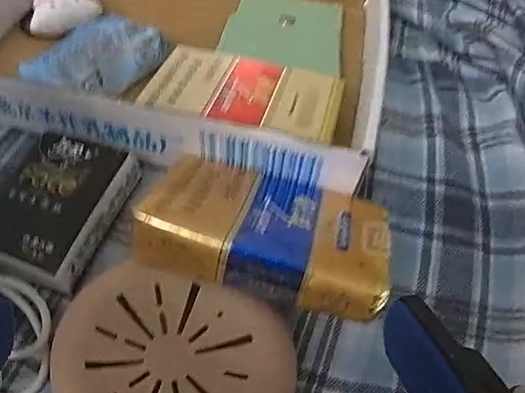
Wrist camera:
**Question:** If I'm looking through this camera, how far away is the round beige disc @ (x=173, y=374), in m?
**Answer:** Looks like 0.133 metres.

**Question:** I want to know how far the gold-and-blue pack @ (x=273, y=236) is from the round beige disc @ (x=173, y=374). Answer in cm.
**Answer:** Roughly 5.4 centimetres in a straight line.

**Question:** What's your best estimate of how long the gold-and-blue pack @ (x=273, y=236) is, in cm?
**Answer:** close to 8.5 centimetres

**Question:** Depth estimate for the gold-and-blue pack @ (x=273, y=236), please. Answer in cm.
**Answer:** Somewhere near 14.6 centimetres.

